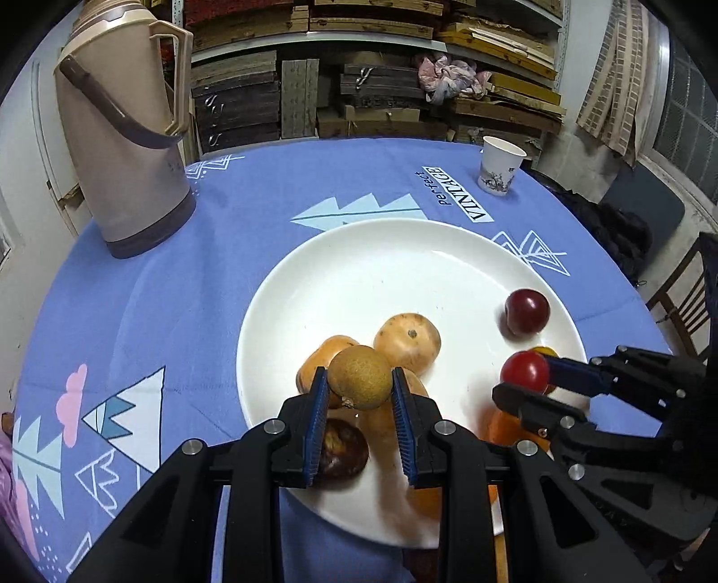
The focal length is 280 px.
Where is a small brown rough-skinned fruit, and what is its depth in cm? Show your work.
Location: (360, 373)
Edges: (355, 345), (363, 409)
Apparent size = √((363 - 355)² + (409 - 345)²) = 64 px
Actual size ≈ 2.7 cm
Distance = focal length × actual size / apparent size = 280 × 2.7 / 64 = 11.8 cm
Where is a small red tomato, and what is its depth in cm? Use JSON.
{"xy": [524, 369], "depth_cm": 12.8}
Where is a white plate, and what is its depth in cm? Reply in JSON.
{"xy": [360, 274], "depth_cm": 23.6}
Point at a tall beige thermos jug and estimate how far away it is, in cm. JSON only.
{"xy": [140, 168], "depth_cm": 21.0}
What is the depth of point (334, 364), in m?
0.11
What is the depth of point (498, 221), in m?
0.33
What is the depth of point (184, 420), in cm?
15.8
